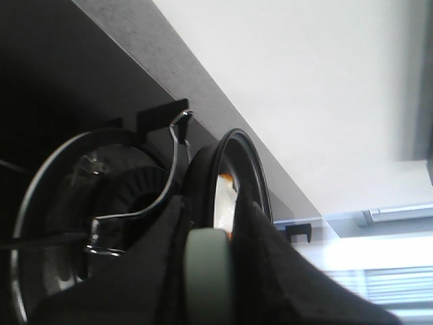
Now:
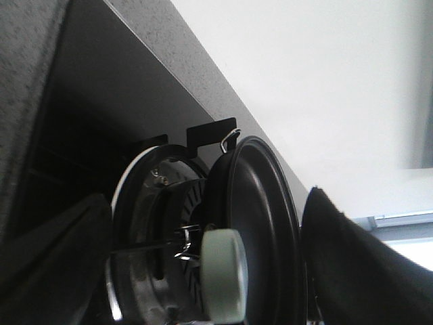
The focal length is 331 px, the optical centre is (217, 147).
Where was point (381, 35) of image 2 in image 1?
[362, 14]
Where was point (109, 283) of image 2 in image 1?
[15, 283]
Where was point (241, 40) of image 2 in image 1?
[212, 20]
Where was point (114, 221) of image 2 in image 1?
[27, 212]
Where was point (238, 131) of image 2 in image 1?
[190, 112]
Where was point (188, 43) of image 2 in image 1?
[152, 22]
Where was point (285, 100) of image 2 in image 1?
[266, 87]
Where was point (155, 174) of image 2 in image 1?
[94, 161]
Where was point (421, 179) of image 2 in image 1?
[415, 173]
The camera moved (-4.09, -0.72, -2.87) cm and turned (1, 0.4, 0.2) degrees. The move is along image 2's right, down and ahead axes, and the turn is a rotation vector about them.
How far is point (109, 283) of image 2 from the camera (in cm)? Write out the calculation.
In image 1: (15, 283)
Lens distortion: small
Corrected for the turn = (15, 283) rotated by (-1, -0.4, -0.2) degrees = (11, 291)
Parallax in x = 11 − 109 = -98 px
Pixels from centre = 11 − 217 = -206 px
Depth = (focal length × move right − pixels from centre × move ahead) / parallax = (331 × (-4.09) − (-206) × (-2.87)) / (-98) = (-1353.79 − 591.22) / (-98) = -1945.01 / (-98) = 19.8 cm
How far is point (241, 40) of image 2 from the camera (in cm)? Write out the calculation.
In image 1: (212, 20)
Lens distortion: small
Corrected for the turn = (212, 20) rotated by (-1, -0.4, -0.2) degrees = (209, 27)
Parallax in x = 209 − 241 = -32 px
Pixels from centre = 209 − 217 = -8 px
Depth = (focal length × move right − pixels from centre × move ahead) / parallax = (331 × (-4.09) − (-8) × (-2.87)) / (-32) = (-1353.79 − 22.96) / (-32) = -1376.75 / (-32) = 43.0 cm
